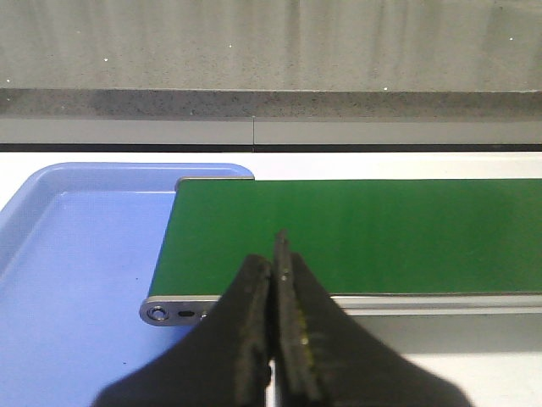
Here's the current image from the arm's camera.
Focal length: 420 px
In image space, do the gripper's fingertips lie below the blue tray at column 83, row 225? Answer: Yes.
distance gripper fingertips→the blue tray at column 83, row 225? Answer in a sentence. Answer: Measured from the fingertips, the blue tray is 39.8 cm away.
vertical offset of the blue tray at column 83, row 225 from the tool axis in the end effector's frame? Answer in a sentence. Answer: In the gripper's frame, the vertical correction needed to align with the blue tray at column 83, row 225 is 12.8 cm down.
